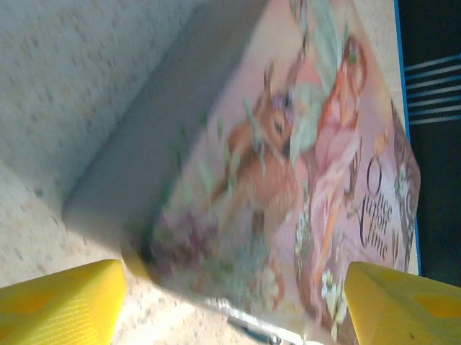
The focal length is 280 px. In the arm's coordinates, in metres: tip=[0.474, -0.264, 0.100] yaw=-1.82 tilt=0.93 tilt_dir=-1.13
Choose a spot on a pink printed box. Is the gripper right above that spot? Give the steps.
Pink printed box: pixel (297, 187)
Spot straight below the gripper: (234, 274)
Gap right in the image ≈ 0.035 m
Gap up in the image ≈ 0.029 m
Image right, in the arm's axes = (cos(yaw), sin(yaw)) = (cos(-1.82), sin(-1.82)) = (-0.247, -0.969)
Image up, in the arm's axes = (-sin(yaw), cos(yaw)) = (0.969, -0.247)
Move = gap right · image right + gap up · image up = 0.035 · (-0.247, -0.969) + 0.029 · (0.969, -0.247) = (0.019, -0.041) m
New position = tip + move = (0.474, -0.264) + (0.019, -0.041) = (0.493, -0.305) m
Distance to move = √(0.019² + (-0.041)²) = 0.045 m
Lined up (within 0.02 m)? 0.045 ≥ 0.02, so no
